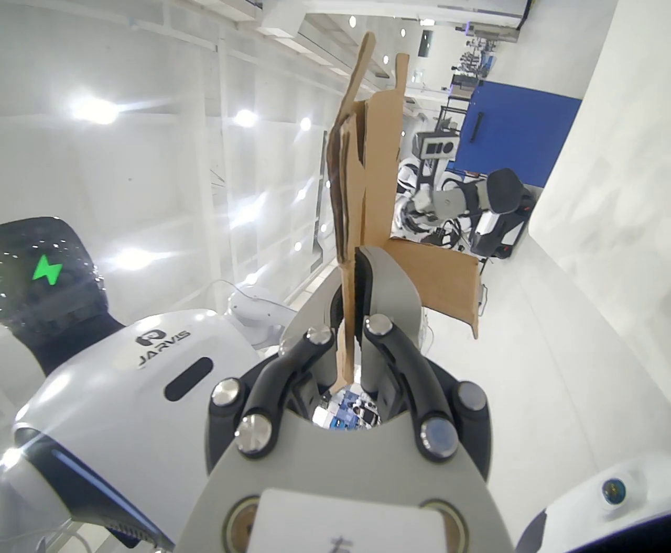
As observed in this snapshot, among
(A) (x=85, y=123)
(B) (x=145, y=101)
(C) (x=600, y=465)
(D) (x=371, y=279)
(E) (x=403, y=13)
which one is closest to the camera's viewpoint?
(D) (x=371, y=279)

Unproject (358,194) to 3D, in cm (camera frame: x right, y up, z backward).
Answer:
(0.6, 3.1, -10.7)

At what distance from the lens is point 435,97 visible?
18.973 feet

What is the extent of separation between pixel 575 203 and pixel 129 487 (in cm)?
72.9

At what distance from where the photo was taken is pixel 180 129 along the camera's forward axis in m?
3.730

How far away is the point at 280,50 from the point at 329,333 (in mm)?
6223

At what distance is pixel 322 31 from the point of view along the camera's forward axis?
4942 millimetres

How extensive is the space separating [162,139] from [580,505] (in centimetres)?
508.7

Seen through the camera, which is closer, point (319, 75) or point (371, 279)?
point (371, 279)

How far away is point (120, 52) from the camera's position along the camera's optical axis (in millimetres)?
2831

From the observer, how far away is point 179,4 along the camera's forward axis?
10.115ft

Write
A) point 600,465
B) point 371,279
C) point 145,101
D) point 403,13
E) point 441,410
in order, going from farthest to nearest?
1. point 403,13
2. point 145,101
3. point 600,465
4. point 371,279
5. point 441,410

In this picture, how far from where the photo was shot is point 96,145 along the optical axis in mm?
2958

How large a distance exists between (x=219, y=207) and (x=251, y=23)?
302.3 centimetres

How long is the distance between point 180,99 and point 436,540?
5064 millimetres

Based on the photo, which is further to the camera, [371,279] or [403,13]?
[403,13]

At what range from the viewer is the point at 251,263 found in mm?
5570

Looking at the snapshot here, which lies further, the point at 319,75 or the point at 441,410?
the point at 319,75

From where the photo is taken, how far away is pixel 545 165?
3.750 ft

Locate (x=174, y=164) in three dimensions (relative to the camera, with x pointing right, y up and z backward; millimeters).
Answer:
(-2680, 1629, -3807)

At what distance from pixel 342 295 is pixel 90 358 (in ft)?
1.244

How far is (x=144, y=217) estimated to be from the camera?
12.082 feet

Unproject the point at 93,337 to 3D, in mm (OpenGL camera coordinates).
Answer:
(-411, -114, -380)
